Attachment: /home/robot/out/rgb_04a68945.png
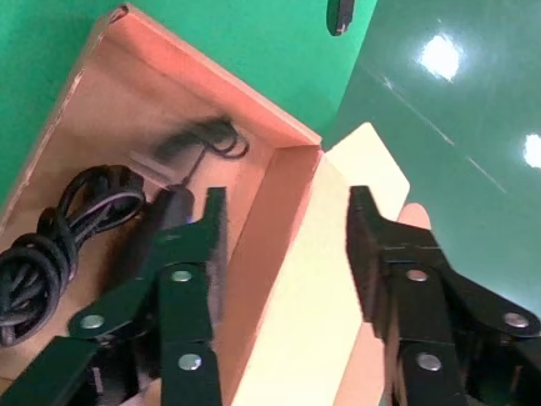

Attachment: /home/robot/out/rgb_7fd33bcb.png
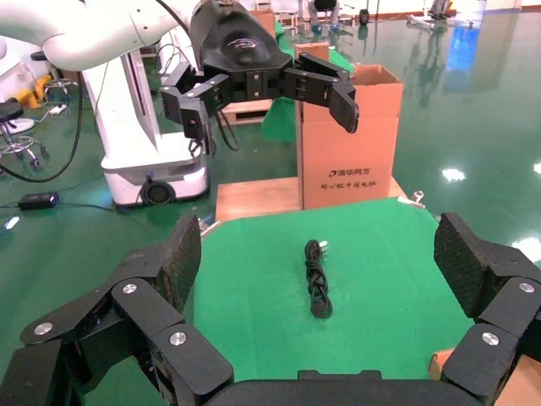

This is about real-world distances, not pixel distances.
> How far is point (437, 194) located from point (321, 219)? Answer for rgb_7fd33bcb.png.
53.0 inches
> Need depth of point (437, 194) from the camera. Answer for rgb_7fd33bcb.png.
79.0 inches
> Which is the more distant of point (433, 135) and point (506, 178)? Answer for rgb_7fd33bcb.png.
point (433, 135)
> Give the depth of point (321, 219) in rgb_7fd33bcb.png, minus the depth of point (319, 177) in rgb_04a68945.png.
19.4 inches
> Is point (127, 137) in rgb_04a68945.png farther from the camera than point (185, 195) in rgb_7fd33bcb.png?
no
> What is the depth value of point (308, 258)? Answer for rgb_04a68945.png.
17.8 inches
